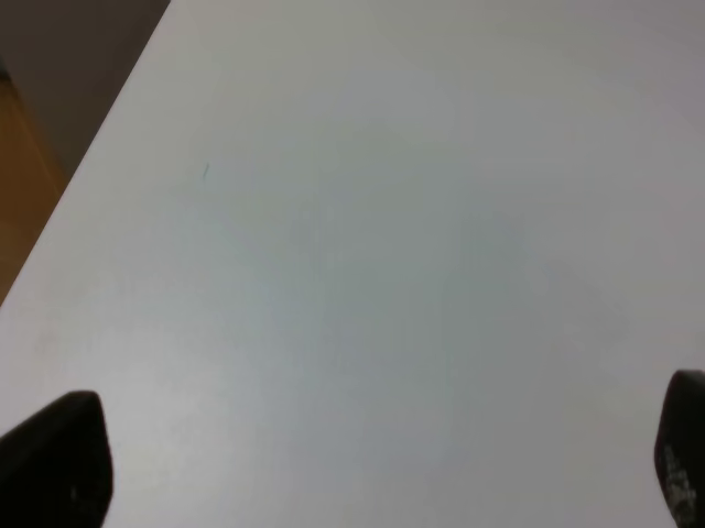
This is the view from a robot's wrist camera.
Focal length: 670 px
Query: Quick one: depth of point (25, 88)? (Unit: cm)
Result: 91.6 cm.
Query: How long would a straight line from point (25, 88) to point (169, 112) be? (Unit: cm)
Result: 65.2 cm.
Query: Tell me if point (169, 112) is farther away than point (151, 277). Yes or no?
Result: Yes.
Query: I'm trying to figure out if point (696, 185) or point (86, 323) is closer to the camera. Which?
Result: Point (86, 323).
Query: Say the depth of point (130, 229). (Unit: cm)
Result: 34.0 cm.
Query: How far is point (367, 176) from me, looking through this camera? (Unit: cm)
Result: 36.5 cm.
